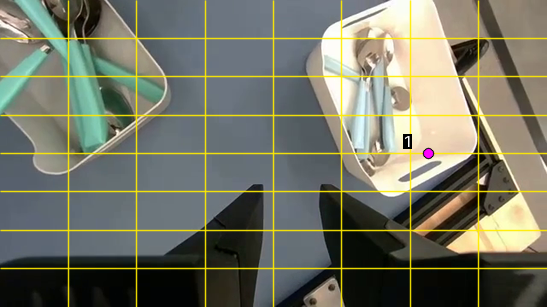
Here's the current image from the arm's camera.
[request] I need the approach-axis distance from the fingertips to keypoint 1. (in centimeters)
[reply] 24.5 cm
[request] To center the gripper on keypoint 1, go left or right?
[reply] Right
